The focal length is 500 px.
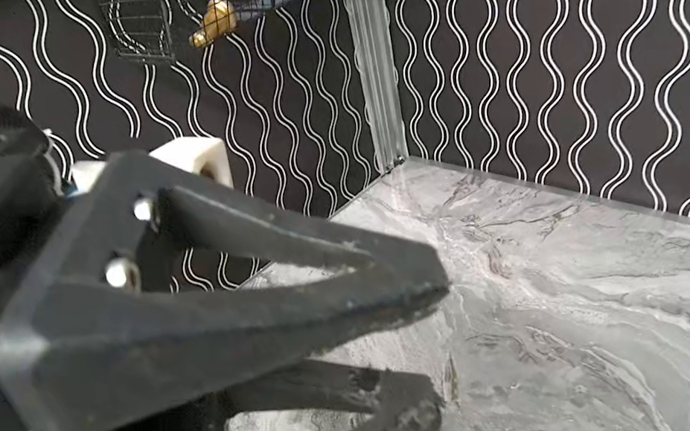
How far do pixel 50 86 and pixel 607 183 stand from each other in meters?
0.624

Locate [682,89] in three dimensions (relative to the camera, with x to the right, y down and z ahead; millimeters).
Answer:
(330, -112, 542)

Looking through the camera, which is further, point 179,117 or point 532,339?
point 179,117

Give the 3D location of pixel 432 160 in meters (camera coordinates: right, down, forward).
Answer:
(0.132, -0.077, 0.811)

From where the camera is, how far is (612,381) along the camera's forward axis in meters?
0.413

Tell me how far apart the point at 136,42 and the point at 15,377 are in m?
0.535

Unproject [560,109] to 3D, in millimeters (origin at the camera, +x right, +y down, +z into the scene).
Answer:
(253, -114, 638)

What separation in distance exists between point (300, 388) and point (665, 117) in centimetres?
56.1

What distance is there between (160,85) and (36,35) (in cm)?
13.0

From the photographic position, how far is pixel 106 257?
9.3 centimetres

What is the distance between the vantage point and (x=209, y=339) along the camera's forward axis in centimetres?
8.2

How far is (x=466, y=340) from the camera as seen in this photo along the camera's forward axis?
1.566 feet

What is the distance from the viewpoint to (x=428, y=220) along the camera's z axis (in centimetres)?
64.8

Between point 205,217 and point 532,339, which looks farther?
point 532,339

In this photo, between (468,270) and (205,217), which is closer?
(205,217)

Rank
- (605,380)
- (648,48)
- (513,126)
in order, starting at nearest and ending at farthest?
1. (605,380)
2. (648,48)
3. (513,126)

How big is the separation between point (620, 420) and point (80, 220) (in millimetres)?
414

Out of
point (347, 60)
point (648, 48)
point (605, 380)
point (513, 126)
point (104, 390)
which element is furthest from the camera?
point (347, 60)

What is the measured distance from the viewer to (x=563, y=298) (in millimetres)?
495

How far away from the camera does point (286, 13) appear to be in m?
0.669

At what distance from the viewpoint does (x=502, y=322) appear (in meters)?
0.487

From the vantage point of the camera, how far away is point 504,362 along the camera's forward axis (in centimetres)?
44.7

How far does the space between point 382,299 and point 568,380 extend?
15.07 inches
